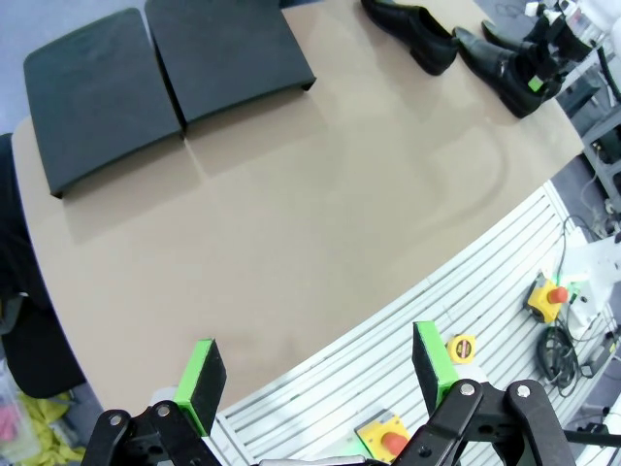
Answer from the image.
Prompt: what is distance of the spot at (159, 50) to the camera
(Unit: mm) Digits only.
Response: 444

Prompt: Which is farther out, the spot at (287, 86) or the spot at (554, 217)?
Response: spot at (554, 217)

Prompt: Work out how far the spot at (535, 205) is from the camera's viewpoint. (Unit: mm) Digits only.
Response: 806

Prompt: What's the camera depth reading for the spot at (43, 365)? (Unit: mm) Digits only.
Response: 837

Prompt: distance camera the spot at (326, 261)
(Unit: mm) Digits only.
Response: 514

